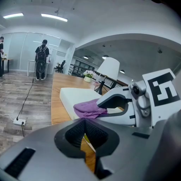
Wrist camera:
nearer the camera, the cloth at <89, 109> or the surface at <71, 56>	the cloth at <89, 109>
farther from camera (the surface at <130, 99> vs the surface at <56, 106>)	the surface at <56, 106>
camera depth of the surface at <116, 105>	149 mm
farther one between the surface at <123, 80> and the surface at <85, 109>	the surface at <123, 80>
